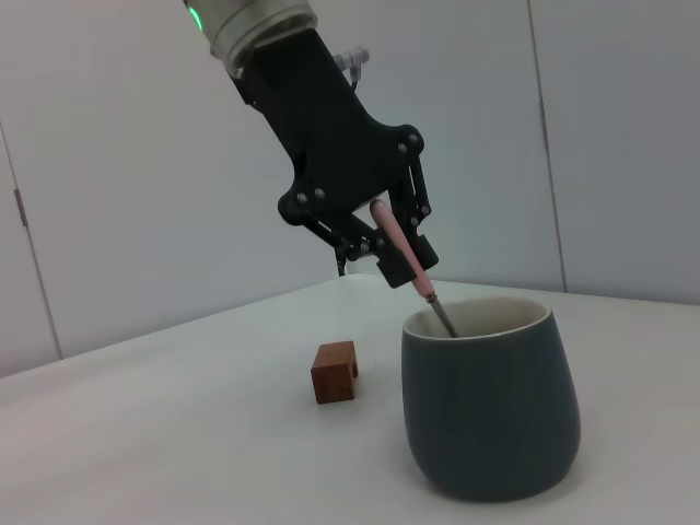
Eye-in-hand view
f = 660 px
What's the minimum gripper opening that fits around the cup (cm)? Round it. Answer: 9 centimeters.
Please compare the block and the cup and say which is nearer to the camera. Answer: The cup.
